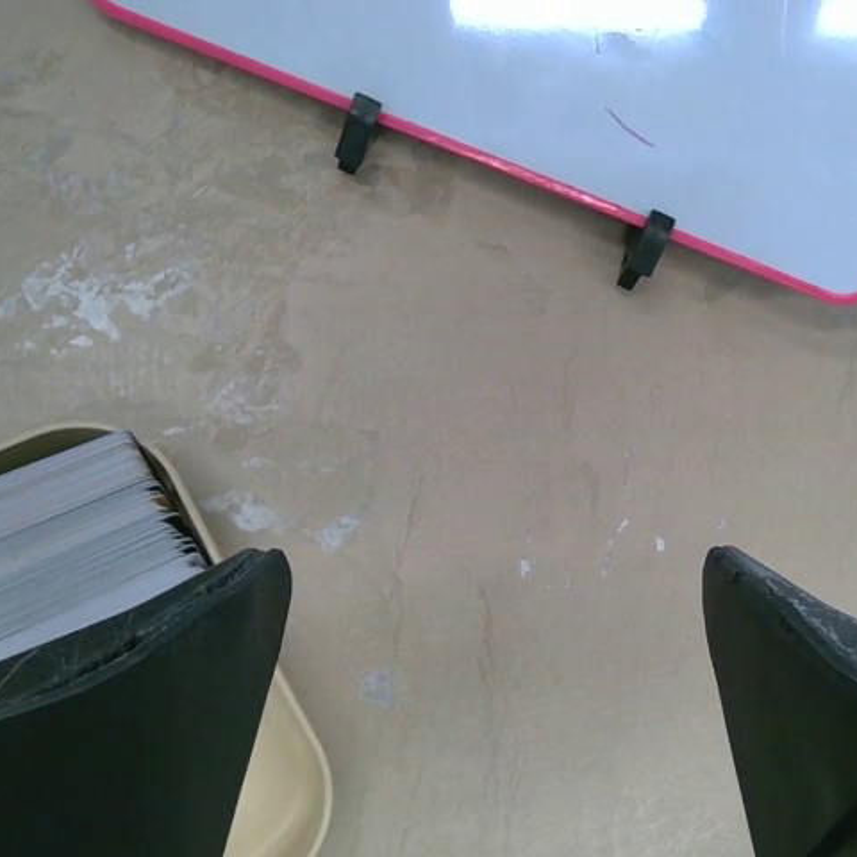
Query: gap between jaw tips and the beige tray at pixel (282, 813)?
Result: ~22.5 centimeters
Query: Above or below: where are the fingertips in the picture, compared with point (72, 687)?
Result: above
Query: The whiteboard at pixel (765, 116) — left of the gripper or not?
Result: no
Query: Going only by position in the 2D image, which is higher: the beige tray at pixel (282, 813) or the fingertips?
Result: the fingertips
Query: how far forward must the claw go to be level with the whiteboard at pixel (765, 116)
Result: ~27.1 centimeters
